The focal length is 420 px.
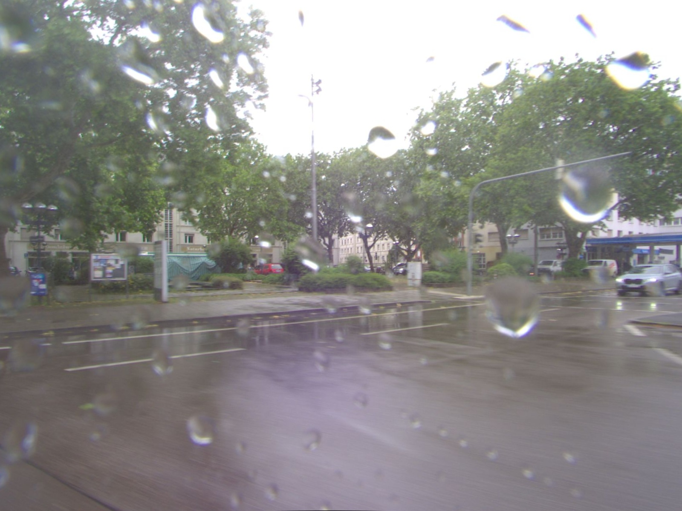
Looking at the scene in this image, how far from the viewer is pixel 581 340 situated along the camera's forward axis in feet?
29.0

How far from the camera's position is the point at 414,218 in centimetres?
5941

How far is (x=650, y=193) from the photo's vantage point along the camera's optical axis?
120ft

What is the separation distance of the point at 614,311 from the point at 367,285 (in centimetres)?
1167

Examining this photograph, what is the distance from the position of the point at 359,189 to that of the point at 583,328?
2016 inches

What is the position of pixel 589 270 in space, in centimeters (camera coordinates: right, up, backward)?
(2267, -135, -3899)

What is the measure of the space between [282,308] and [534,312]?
346 inches

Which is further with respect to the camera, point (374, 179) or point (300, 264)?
point (374, 179)

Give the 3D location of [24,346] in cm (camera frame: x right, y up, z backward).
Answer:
(-658, -182, -845)

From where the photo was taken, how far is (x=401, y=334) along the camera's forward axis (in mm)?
10113

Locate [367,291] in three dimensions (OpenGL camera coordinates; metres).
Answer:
(1.41, -1.91, -22.88)

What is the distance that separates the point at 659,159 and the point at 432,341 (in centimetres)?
3987

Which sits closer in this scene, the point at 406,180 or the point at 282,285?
the point at 282,285

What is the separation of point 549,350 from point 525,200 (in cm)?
3016

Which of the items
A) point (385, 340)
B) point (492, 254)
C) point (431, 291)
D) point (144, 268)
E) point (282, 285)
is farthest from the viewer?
point (492, 254)

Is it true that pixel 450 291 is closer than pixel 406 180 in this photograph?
Yes

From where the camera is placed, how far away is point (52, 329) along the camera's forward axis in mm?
10536

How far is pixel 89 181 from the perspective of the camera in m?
25.9

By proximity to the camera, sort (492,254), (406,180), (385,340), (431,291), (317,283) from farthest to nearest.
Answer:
(492,254) > (406,180) > (431,291) > (317,283) > (385,340)

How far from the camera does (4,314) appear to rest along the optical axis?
13122 mm

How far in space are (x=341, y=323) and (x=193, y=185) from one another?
1082 cm

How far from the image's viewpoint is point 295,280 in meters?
27.2

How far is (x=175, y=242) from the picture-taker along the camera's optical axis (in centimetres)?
6780
